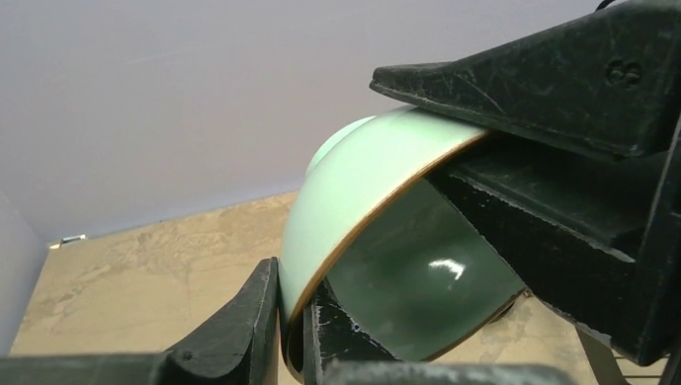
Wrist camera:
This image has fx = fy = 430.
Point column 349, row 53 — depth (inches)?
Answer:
~22.4 inches.
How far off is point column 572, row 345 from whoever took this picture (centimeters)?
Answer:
~43.2 centimeters.
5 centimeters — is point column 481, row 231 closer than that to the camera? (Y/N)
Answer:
N.
